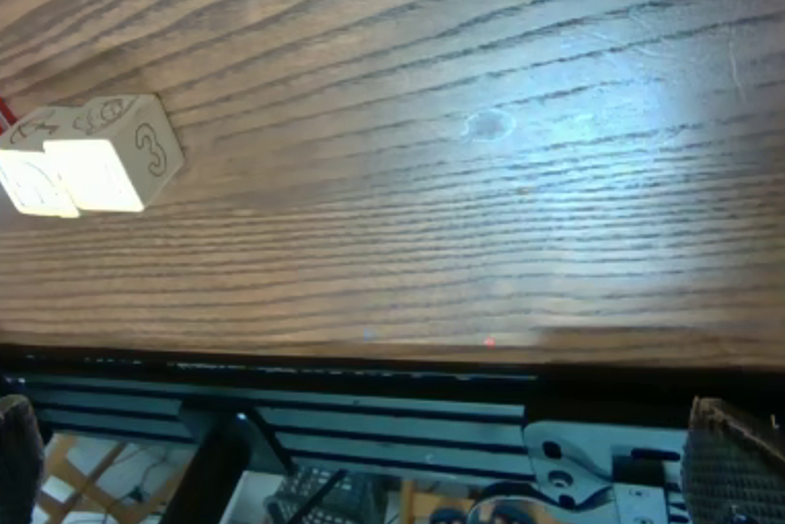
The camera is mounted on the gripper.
Prompt: Looking at the cream cube at (114, 155), how wide is it? (Unit: millimetres)
Response: 41 millimetres

Prompt: How far off is the cream cube at (114, 155) from whoever took this picture? (Unit: millimetres)
Response: 217 millimetres

